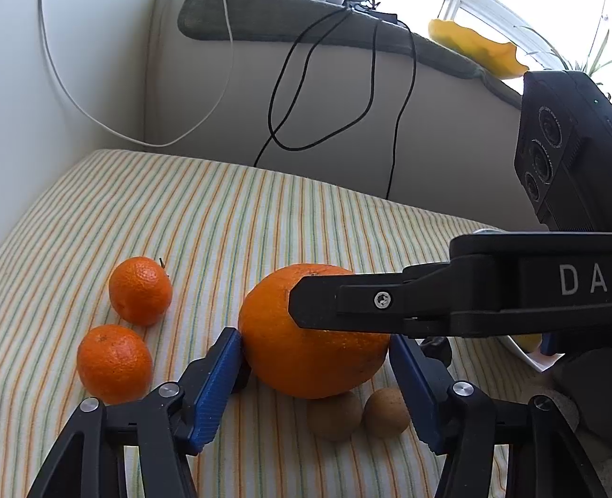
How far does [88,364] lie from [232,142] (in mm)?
370

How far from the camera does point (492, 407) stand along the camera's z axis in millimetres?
59

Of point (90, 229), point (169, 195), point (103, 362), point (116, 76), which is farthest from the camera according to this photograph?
point (116, 76)

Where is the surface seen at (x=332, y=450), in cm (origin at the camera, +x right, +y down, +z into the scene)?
(1.2, 9.9, 11.7)

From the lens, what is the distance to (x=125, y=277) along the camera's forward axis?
4.99 inches

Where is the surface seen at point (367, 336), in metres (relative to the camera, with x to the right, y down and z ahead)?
(0.024, 0.033, 0.106)

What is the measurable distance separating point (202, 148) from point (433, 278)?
1.370 feet

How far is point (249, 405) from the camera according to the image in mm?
127

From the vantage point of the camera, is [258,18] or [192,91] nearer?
[258,18]

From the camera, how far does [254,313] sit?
0.387 ft

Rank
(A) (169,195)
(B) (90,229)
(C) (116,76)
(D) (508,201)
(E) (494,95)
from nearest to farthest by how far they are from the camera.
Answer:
(B) (90,229) < (A) (169,195) < (C) (116,76) < (E) (494,95) < (D) (508,201)

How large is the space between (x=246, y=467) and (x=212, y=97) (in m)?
0.41

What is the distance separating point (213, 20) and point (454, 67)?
1.108 ft

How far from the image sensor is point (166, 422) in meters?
0.06

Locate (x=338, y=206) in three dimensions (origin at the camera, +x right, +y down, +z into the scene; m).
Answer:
(0.030, -0.040, 0.267)

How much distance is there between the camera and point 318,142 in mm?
372

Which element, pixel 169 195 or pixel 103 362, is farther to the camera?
pixel 169 195

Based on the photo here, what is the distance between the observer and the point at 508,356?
7.23 inches

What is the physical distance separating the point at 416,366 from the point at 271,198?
0.20m

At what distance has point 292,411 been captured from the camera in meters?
0.13

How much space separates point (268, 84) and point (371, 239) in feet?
0.85

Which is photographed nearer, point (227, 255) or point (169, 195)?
point (227, 255)

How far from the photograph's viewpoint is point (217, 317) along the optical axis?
0.524 feet
